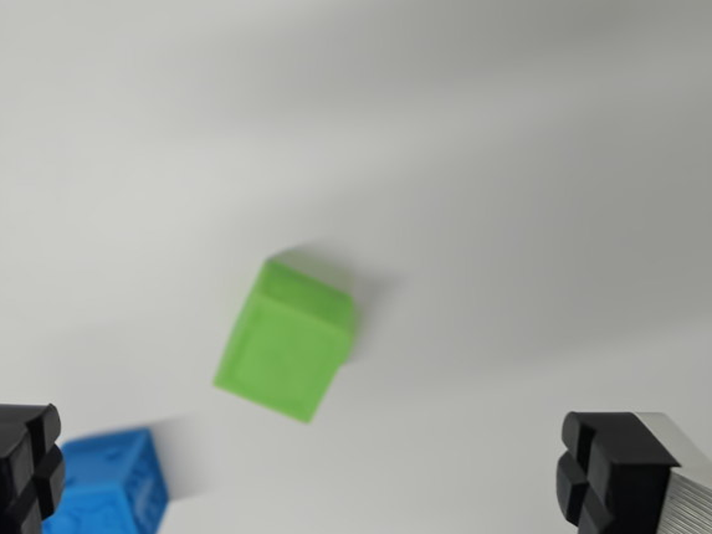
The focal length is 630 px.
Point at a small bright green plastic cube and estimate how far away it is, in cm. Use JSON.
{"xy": [291, 343], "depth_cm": 30.6}
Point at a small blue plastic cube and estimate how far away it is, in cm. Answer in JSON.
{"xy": [113, 502], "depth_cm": 33.6}
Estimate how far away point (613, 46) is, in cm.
31.6
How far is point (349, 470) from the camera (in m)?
0.386
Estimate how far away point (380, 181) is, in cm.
33.6
